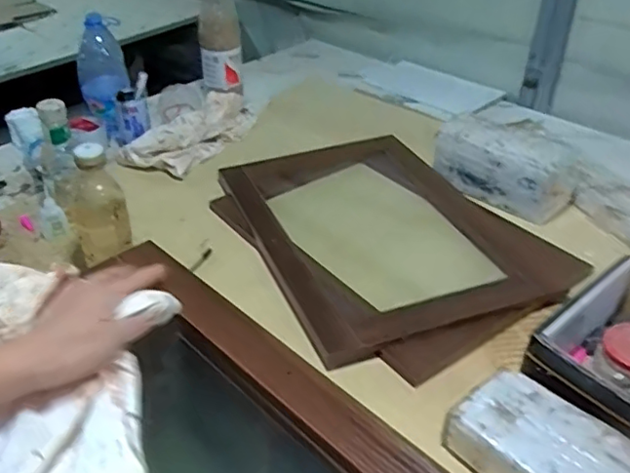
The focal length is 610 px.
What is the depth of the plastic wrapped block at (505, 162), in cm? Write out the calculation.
Opposite edges: (436, 134), (573, 193)
True size ≈ 24.6 cm
Apparent size = √((573 - 436)² + (193 - 134)²) = 149 px
Depth = focal length · true size / apparent size = 610 · 24.6 / 149 = 100.7 cm
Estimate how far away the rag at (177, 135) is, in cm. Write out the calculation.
Opposite edges: (130, 167), (241, 95)
True size ≈ 26.4 cm
Apparent size = √((241 - 130)² + (167 - 95)²) = 132 px
Depth = focal length · true size / apparent size = 610 · 26.4 / 132 = 122.0 cm
